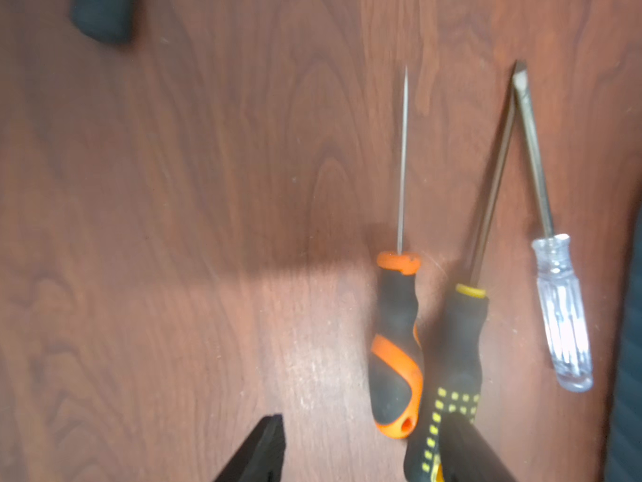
(1) Question for the scene: gripper goes 3.2 cm ahead in its facing direction — is the orange-and-black screwdriver at column 397, row 344 still beyond it?
1: No 2: Yes
Solution: 2
(2) What's the sideways correction so the jaws line up with the orange-and-black screwdriver at column 397, row 344?
Solution: Right 1.4 cm
(3) Along the approach direction, how far is the black-and-yellow screwdriver at column 453, row 369 past the fingertips?
1: 4.4 cm 2: 3.1 cm
Solution: 1
(4) Relative to the gripper, how far over to the left or right is the black-and-yellow screwdriver at column 453, row 369?
1: right 4.0 cm 2: left 4.0 cm
Solution: 1
